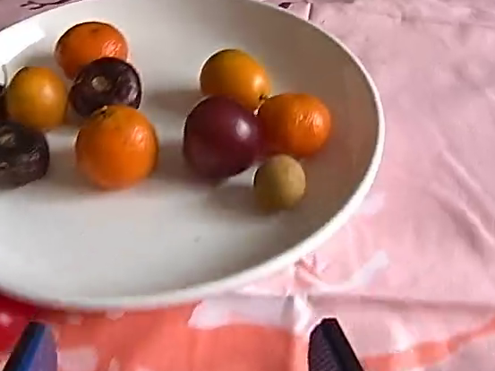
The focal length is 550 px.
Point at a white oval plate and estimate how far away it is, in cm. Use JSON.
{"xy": [166, 240], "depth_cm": 25.4}
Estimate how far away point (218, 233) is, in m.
0.255
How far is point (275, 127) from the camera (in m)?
0.269
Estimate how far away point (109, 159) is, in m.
0.259
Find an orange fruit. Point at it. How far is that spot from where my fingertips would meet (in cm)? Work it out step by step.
Where the fingertips would meet: pixel (190, 345), depth ≈ 12.9 cm
Orange fruit: pixel (115, 147), depth ≈ 25.8 cm
Forward = object depth - fingertip depth = 25.8 - 12.9 = 12.9 cm
Right of the fingertips ≈ -3.4 cm
Down from the fingertips ≈ -5.8 cm
Distance = √(forward² + right² + down²) = √(12.9² + (-3.4)² + (-5.8)²) = 14.5 cm
